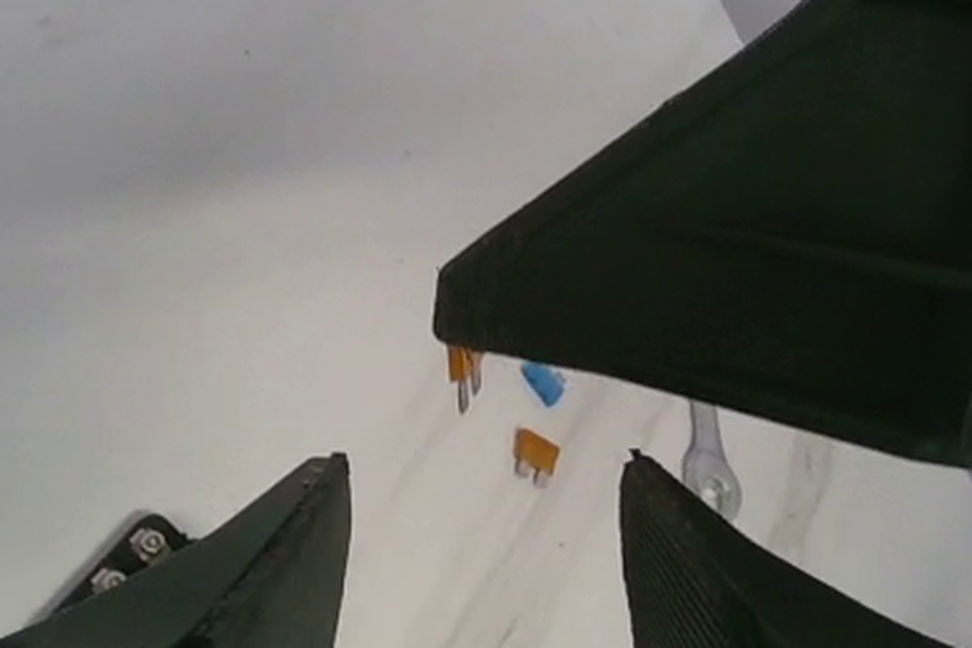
Q: How far to the side of the end effector does the small wrench seen at (706, 467) lie? Write numbers in words.
A: right eleven centimetres
Q: What is the remaining forward travel for the fingers to reach the small wrench seen at (706, 467)? Write numbers in words.
A: sixteen centimetres
